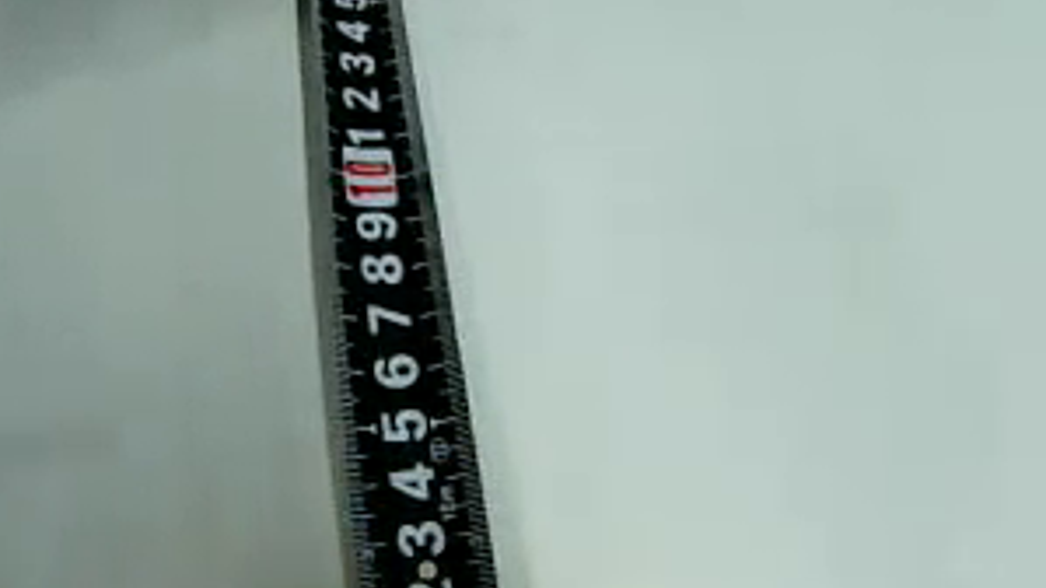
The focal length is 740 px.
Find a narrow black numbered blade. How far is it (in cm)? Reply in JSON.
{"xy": [421, 558], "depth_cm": 11.2}
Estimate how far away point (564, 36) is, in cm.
16.7
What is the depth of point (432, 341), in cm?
12.6
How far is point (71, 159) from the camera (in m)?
0.163
